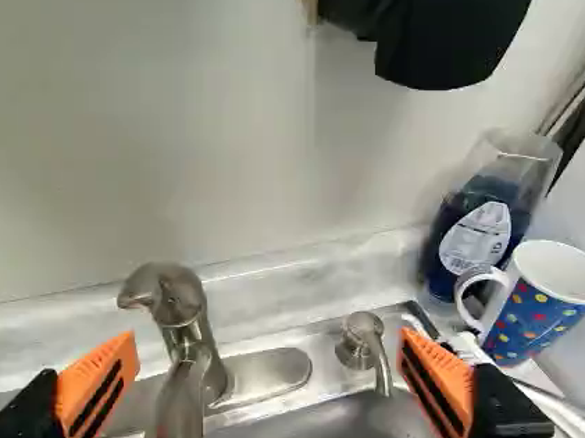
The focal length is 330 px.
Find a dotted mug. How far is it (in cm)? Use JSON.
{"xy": [552, 282], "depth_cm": 32.1}
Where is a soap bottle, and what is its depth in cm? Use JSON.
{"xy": [506, 174], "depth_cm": 32.1}
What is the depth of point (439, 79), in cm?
21.0
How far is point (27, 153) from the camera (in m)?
0.265
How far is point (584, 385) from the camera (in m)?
0.362
